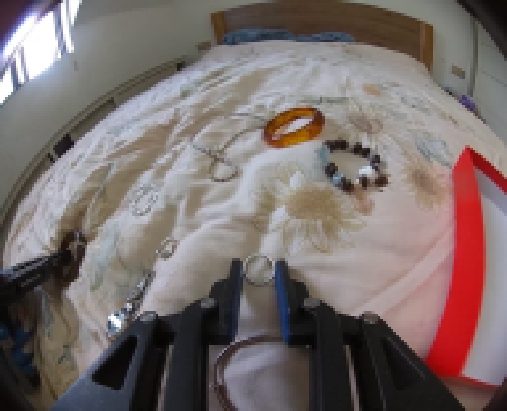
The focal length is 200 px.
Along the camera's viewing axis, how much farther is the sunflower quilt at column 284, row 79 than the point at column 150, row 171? approximately 14.3 centimetres
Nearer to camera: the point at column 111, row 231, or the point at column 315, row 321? the point at column 315, row 321
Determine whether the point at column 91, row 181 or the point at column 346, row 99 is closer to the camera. the point at column 91, row 181
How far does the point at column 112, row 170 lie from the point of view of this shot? approximately 20.5 centimetres
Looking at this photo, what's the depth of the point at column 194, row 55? approximately 144.5 centimetres
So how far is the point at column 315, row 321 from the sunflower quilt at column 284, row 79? approximately 45.3 centimetres
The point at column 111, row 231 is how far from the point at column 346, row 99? approximately 36.9 centimetres
